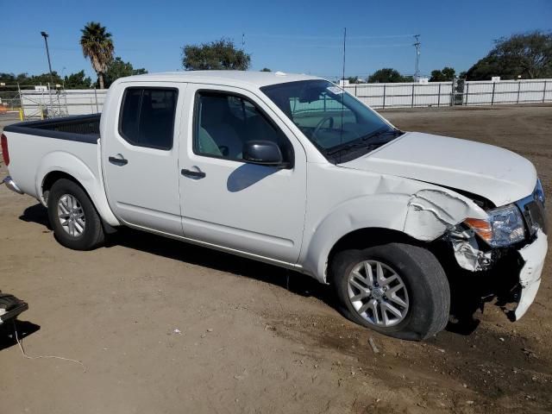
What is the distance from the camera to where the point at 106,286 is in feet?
15.2

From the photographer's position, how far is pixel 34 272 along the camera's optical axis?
16.5 ft

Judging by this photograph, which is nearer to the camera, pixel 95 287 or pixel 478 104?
pixel 95 287

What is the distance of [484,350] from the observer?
11.5 feet

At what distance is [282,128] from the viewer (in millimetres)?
3803

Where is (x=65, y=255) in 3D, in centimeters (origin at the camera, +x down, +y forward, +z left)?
(55, 546, 236)

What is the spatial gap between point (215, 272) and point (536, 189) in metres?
3.00

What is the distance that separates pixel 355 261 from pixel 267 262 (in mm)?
866

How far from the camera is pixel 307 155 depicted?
3.69 m

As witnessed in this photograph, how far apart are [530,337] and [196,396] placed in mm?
2495

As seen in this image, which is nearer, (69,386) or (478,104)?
(69,386)

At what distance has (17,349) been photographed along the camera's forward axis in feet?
11.7

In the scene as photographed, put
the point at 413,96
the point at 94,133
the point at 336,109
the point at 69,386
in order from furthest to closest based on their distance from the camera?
the point at 413,96
the point at 94,133
the point at 336,109
the point at 69,386

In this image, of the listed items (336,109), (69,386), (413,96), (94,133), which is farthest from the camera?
(413,96)

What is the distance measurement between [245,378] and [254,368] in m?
0.12

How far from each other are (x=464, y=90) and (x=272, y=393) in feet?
122

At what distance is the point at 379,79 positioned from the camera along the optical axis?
5744 centimetres

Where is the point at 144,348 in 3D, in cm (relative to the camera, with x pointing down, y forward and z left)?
(105, 358, 97)

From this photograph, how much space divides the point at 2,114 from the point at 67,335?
3420cm

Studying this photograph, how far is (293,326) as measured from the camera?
153 inches

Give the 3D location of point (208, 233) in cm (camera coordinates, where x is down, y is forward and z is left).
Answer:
(24, 436, 61)

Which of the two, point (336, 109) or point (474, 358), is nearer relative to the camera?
point (474, 358)

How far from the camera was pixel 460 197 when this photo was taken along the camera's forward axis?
313 centimetres
